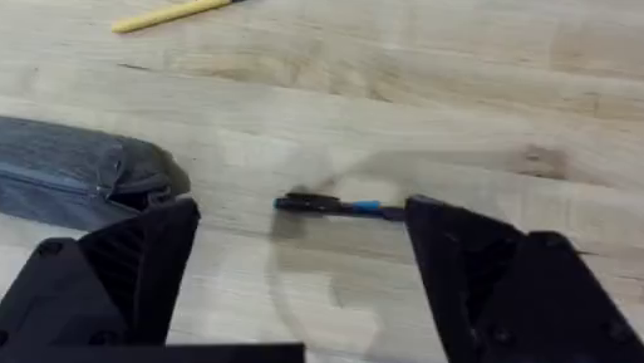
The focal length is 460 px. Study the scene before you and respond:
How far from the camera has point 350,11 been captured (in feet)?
1.322

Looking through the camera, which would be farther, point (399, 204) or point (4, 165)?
point (399, 204)

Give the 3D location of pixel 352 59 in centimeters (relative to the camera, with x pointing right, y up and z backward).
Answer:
(2.6, 10.7, -40.2)

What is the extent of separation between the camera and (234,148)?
1.329ft

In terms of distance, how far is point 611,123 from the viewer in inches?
15.46

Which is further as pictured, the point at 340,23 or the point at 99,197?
the point at 340,23

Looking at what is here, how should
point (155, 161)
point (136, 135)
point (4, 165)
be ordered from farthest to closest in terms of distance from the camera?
point (136, 135)
point (155, 161)
point (4, 165)

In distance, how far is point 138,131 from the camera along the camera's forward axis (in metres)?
0.409

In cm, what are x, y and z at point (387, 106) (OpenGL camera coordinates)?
(5.6, 6.5, -40.0)

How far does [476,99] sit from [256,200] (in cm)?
20.8

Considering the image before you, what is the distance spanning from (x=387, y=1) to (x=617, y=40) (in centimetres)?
19.3

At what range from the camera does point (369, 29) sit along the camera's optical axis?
15.83 inches

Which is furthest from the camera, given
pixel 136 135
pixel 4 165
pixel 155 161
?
pixel 136 135

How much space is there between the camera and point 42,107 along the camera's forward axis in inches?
16.28

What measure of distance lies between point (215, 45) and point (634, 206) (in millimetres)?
381

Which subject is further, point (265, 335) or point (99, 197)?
point (265, 335)

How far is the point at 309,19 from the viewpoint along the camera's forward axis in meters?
0.404

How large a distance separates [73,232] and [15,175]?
0.106m

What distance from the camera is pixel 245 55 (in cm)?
40.6

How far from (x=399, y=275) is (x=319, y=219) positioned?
0.084 meters

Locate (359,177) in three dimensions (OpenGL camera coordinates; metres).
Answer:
(0.032, 0.003, -0.400)

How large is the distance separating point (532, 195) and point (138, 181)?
32.1 centimetres

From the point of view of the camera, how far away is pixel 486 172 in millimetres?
396
